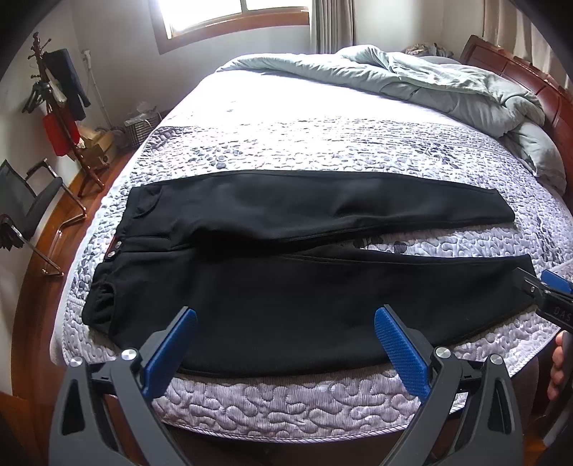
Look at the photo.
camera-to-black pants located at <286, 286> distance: 29.2 cm
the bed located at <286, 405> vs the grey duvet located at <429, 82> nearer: The bed
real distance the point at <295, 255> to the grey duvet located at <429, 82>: 97.6 cm
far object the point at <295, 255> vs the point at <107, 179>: The point at <107, 179>
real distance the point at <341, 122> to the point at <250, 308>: 61.1 cm
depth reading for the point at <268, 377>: 22.8 cm
